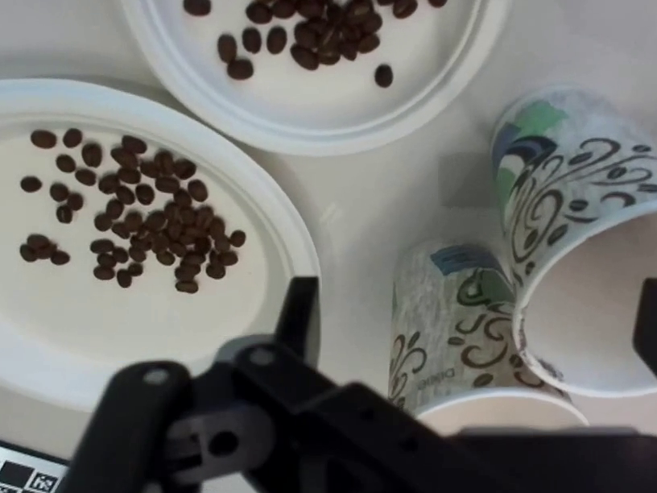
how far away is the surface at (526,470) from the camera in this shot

Roughly 0.086 m.

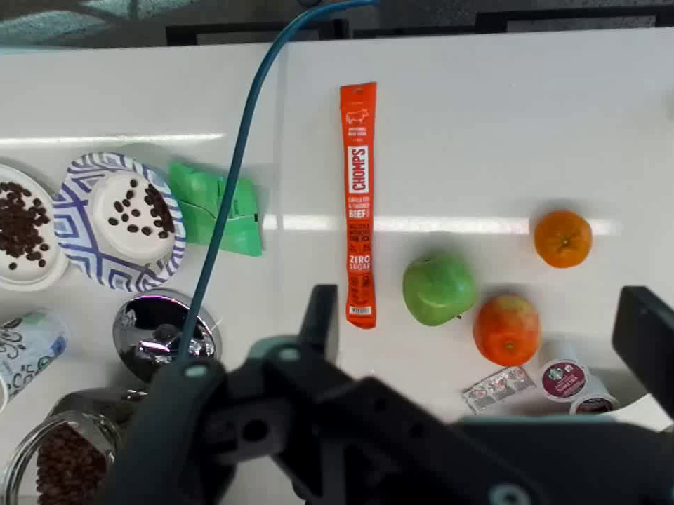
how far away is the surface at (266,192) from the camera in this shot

Roughly 0.543 m.

